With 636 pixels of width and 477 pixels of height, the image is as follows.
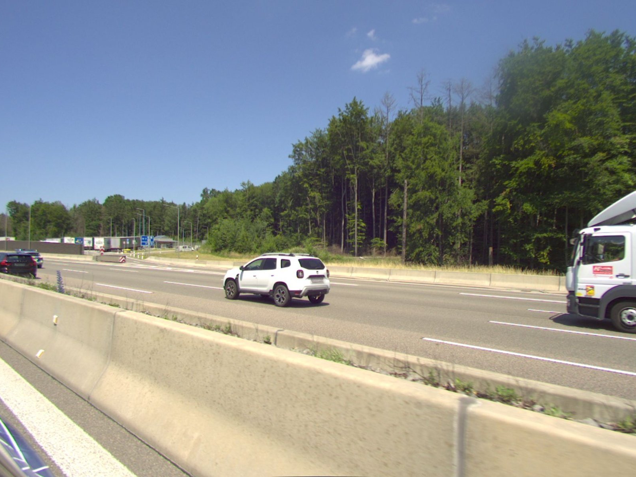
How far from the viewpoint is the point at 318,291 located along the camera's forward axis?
11.5 m

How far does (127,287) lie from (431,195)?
34.8 metres

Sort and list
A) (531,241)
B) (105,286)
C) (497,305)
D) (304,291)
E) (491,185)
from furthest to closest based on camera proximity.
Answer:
1. (491,185)
2. (531,241)
3. (105,286)
4. (497,305)
5. (304,291)

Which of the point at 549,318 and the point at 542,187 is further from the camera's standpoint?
the point at 542,187

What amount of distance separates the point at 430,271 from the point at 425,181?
23.6 metres

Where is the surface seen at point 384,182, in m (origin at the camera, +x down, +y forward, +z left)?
(-10.55, 76.59, -12.86)

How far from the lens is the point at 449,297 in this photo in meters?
16.6

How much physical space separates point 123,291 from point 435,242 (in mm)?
41005

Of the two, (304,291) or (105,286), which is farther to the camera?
(105,286)

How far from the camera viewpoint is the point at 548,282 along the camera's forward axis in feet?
68.3

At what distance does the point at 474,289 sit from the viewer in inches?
830

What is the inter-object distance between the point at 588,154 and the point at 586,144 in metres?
2.77

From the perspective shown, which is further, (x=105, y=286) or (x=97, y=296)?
(x=105, y=286)

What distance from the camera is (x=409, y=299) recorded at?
15746 millimetres

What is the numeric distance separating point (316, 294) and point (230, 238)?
6674 cm

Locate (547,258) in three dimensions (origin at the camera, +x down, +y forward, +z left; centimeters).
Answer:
(198, 4106, -2392)

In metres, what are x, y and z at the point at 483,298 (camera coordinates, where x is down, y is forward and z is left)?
(2.47, 16.78, -7.03)

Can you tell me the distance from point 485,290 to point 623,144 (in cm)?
3193

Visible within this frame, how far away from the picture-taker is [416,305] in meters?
13.7

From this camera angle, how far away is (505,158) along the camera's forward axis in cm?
4456

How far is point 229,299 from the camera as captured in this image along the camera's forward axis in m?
14.5

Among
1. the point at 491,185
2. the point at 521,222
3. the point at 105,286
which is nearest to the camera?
the point at 105,286

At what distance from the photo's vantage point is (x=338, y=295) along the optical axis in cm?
1100
